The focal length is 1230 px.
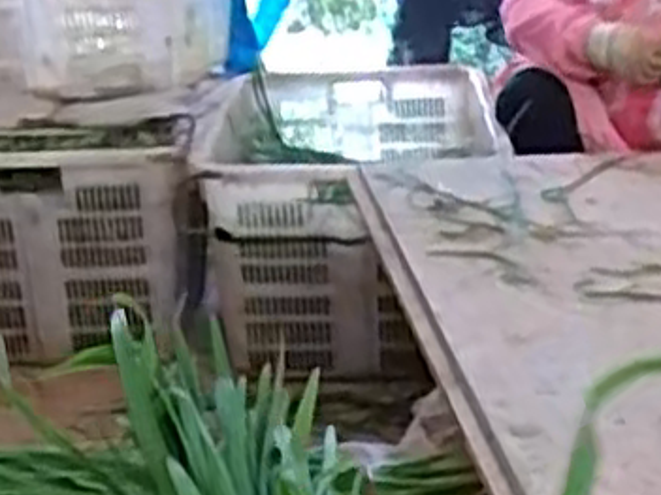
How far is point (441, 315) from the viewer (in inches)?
43.36

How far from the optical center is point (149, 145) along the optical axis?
1.898 m

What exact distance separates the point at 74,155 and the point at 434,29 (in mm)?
1208

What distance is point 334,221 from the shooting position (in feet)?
5.695

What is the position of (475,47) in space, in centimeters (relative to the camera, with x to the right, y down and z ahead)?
(32.3, -44.5, 273.9)

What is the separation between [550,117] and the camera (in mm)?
1845

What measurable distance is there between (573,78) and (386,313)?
45.0cm

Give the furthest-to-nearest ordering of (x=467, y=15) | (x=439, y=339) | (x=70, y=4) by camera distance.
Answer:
(x=467, y=15)
(x=70, y=4)
(x=439, y=339)

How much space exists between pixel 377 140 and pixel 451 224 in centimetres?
97.5

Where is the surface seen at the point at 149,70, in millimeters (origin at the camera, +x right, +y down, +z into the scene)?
(-294, -288, 2010)

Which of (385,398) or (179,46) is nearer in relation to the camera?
(385,398)

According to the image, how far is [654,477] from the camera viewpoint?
859 mm

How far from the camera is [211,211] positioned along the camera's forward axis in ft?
5.799

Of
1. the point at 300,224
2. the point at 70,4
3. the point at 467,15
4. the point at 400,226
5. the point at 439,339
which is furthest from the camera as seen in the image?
the point at 467,15

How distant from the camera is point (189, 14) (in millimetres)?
2145

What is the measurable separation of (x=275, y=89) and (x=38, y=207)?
588 mm

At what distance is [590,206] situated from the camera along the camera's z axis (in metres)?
1.429

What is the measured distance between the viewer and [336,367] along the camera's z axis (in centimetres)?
183.4

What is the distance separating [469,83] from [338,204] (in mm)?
660

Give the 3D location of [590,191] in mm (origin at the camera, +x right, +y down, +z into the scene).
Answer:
(312, -68, 1472)

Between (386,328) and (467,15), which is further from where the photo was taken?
(467,15)

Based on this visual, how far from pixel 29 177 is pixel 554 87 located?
2.568 ft

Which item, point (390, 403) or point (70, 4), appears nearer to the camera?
point (390, 403)
